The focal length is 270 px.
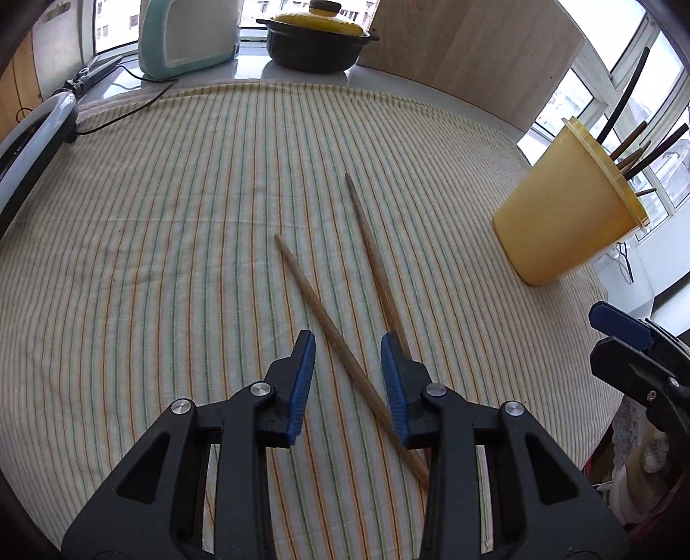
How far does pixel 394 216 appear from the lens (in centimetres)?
20.0

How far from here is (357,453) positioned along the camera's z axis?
113 millimetres

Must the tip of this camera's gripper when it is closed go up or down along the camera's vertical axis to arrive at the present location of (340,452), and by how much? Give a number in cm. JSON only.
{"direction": "down", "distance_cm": 5.6}

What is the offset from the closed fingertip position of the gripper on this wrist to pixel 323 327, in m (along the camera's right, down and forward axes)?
(-0.012, -0.005, 0.012)

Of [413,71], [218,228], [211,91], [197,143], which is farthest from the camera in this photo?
[413,71]

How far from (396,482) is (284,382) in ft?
0.312

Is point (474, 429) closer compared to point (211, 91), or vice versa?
point (474, 429)

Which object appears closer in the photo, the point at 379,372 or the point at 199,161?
the point at 379,372

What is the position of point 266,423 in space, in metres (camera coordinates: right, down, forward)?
(-0.023, 0.044, 0.066)

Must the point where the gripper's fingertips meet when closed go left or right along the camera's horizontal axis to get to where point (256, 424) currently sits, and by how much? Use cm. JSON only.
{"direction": "left", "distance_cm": 2.5}

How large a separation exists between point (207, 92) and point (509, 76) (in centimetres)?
64.3

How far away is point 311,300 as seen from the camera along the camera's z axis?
146 mm

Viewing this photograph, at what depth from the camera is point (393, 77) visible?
1.336 feet

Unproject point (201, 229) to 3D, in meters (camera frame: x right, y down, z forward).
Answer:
(-0.090, -0.026, 0.147)

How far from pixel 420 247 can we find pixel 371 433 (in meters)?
0.132

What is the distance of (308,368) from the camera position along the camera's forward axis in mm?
97

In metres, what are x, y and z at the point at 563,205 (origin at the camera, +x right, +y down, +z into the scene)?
(0.174, -0.053, 0.155)

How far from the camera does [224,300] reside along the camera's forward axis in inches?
5.20

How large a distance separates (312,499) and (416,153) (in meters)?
0.305

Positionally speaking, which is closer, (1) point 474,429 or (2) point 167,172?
(1) point 474,429

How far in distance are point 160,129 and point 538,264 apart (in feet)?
1.213

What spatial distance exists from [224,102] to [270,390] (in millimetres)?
278

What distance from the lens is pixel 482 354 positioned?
16.4 cm

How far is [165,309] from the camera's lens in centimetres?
11.9

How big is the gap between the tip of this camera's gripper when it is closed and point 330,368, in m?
0.018

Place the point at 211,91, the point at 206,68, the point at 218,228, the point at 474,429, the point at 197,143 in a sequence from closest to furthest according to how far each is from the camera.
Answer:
the point at 474,429 → the point at 218,228 → the point at 197,143 → the point at 211,91 → the point at 206,68

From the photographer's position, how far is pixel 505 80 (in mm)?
427
